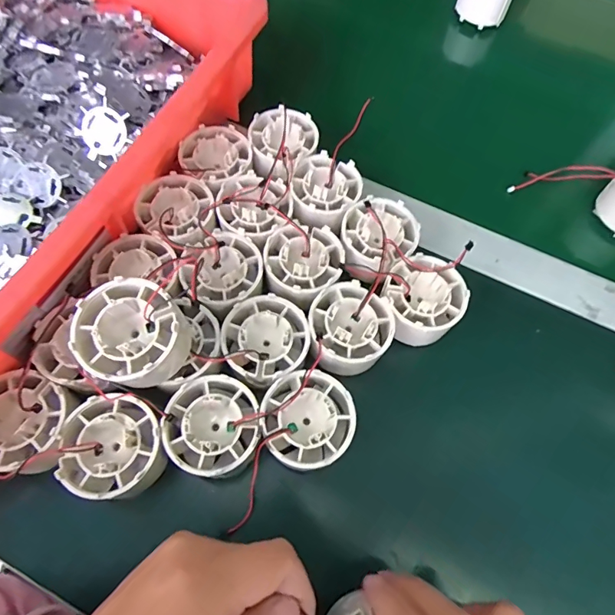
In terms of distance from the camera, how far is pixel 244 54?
32.6cm

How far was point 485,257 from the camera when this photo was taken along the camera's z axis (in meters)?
0.329

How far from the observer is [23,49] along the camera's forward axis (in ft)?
1.125

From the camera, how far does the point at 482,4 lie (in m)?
0.446

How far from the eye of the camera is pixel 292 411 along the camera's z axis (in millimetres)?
248

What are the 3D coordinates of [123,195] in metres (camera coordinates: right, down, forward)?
(-0.107, -0.065, 0.253)

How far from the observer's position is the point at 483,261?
327 millimetres

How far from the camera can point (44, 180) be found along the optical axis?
1.027ft

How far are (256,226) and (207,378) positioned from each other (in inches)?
4.20

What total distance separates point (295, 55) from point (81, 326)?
0.687 meters

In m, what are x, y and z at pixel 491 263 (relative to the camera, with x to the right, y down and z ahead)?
(0.140, -0.034, 0.328)

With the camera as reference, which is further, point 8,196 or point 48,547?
point 8,196

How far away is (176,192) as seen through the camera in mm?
302

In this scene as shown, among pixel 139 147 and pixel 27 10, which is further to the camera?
pixel 27 10

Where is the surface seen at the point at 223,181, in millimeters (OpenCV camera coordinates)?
(-59, -89, 303)

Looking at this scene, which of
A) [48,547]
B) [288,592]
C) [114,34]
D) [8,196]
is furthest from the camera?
[114,34]

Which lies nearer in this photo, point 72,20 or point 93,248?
point 93,248

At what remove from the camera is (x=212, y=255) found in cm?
28.3

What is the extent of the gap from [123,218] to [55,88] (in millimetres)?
142

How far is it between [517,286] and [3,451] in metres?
0.344

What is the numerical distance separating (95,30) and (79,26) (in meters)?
0.019

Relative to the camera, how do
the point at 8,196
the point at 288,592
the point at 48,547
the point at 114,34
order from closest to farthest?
1. the point at 288,592
2. the point at 48,547
3. the point at 8,196
4. the point at 114,34

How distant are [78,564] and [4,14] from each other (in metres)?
0.408
